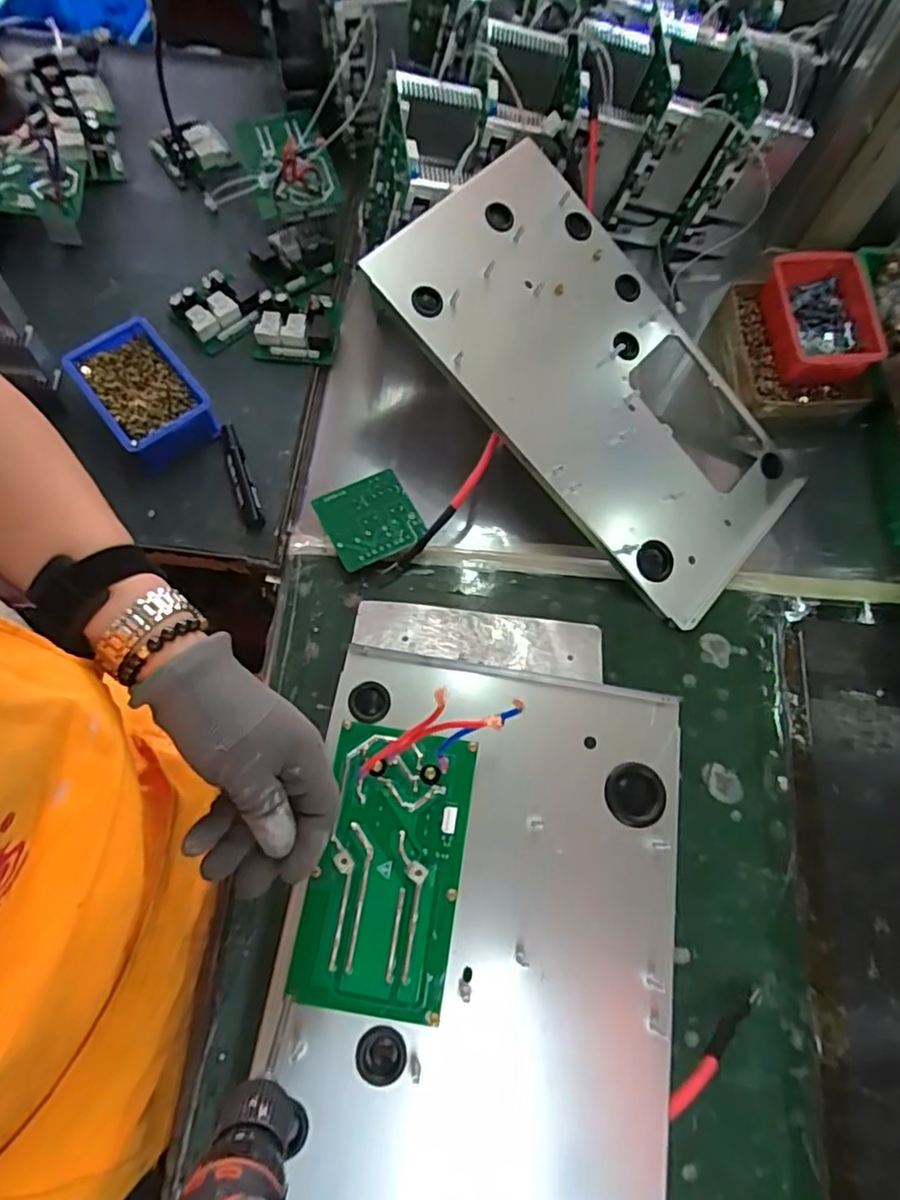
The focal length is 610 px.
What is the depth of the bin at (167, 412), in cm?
66.9
